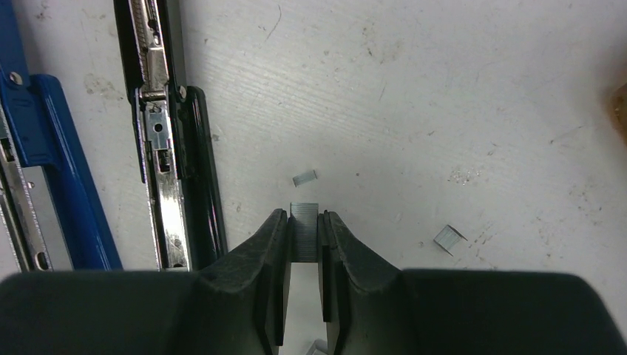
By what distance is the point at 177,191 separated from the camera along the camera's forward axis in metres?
0.151

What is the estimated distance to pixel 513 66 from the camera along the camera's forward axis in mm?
177

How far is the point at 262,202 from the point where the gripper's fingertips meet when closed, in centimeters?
4.1

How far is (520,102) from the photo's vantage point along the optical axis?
179mm

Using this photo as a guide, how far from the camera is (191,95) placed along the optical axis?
16.4cm

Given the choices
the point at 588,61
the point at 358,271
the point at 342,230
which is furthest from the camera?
the point at 588,61

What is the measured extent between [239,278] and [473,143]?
15.9 cm

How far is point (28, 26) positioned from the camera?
0.167 m

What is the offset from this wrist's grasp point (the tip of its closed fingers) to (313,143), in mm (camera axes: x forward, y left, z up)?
(29, -4, 37)

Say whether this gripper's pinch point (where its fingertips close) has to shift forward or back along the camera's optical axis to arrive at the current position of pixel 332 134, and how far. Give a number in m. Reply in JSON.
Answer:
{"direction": "forward", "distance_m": 0.029}

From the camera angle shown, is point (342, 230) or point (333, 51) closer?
point (342, 230)

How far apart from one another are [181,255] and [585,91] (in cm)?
23.7

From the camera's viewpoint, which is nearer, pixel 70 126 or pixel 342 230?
pixel 342 230

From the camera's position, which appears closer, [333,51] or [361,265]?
[361,265]

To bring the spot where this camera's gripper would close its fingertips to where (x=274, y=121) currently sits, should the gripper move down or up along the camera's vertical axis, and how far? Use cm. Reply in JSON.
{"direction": "up", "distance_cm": 4.9}

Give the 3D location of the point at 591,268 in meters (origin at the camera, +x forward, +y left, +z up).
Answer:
(0.192, -0.170, -0.056)

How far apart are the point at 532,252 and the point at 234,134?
0.188 meters

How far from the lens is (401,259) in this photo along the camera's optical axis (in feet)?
0.617

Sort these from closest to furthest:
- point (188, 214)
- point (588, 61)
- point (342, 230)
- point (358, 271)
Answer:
point (358, 271) < point (342, 230) < point (188, 214) < point (588, 61)

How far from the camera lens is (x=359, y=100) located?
0.177m

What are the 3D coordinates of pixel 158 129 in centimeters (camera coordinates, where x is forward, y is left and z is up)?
(15.0, 7.2, 2.2)

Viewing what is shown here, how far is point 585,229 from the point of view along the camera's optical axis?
7.44 inches

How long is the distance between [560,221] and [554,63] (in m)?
0.091

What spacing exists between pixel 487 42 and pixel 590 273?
152 millimetres

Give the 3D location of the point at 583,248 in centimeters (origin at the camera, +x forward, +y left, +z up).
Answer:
(19.0, -16.3, -4.3)

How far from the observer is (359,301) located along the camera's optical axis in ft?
0.141

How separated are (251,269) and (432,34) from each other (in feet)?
0.524
